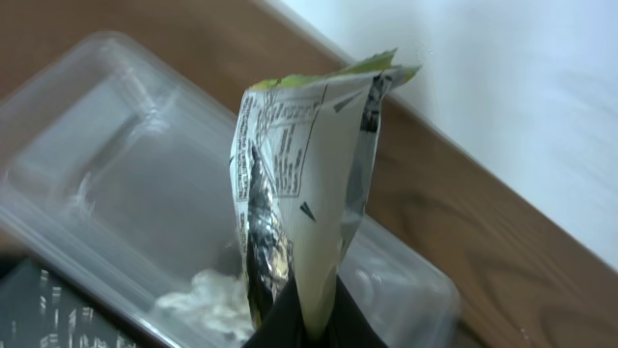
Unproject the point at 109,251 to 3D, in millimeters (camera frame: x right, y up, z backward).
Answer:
(-183, -70, -283)

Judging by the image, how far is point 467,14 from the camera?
256 mm

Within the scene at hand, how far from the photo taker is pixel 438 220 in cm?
35.4

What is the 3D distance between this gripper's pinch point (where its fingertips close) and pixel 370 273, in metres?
0.240

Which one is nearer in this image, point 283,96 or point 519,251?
point 283,96

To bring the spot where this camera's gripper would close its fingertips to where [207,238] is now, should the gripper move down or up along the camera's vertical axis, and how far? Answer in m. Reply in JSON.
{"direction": "down", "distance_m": 0.027}

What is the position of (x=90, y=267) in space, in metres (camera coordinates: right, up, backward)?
(-0.197, -0.082, -0.276)

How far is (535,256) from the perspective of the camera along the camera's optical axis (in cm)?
36.0

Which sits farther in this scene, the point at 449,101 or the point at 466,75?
the point at 449,101

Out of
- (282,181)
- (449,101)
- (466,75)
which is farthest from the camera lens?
(449,101)

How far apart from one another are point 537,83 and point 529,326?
0.256 metres

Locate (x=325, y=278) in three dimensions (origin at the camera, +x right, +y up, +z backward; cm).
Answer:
(0.3, -2.3, -7.0)

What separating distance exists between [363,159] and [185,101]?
0.311m

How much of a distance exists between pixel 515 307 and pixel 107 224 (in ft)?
1.400

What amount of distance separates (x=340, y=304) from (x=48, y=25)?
0.436 meters

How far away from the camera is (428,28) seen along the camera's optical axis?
0.938 ft

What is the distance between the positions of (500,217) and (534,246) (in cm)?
5.0

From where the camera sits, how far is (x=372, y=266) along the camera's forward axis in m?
0.321

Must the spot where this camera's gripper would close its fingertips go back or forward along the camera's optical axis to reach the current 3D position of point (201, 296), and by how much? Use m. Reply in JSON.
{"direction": "forward", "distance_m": 0.171}

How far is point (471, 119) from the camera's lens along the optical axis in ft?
1.103

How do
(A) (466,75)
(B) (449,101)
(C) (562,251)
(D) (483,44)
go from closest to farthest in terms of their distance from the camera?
(D) (483,44) → (A) (466,75) → (B) (449,101) → (C) (562,251)

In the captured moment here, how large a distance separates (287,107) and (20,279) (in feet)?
1.033

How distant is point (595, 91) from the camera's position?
0.244 metres

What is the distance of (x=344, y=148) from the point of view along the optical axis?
0.072 meters

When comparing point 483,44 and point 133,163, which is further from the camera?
point 133,163

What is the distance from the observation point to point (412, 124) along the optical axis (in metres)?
0.384

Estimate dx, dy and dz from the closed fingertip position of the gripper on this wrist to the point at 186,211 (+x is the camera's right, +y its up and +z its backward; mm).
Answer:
(-120, -2, -210)
